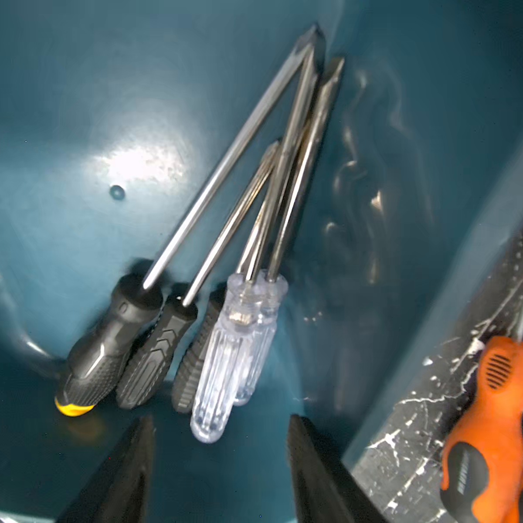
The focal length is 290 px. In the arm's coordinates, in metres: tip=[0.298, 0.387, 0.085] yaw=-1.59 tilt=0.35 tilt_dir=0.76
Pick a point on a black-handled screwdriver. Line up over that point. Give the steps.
Black-handled screwdriver: at (147, 367)
Going straight down, the gripper lands at: (241, 380)
Offset right in the image ~ -0.046 m
Offset up in the image ~ -0.004 m
Image right, in the arm's axes = (cos(yaw), sin(yaw)) = (cos(-1.59), sin(-1.59)) = (-0.019, -1.000)
Image up, in the arm's axes = (-sin(yaw), cos(yaw)) = (1.000, -0.019)
Move = offset right * image right + offset up * image up = -0.046 * (-0.019, -1.000) + (-0.004) * (1.000, -0.019) = (-0.003, 0.046) m
Goal = tip + move = (0.298, 0.387) + (-0.003, 0.046) = (0.295, 0.433) m
Distance to move = sqrt((-0.003)**2 + 0.046**2) = 0.046 m
Lined up already (within 0.02 m)? 0.046 >= 0.02, so no
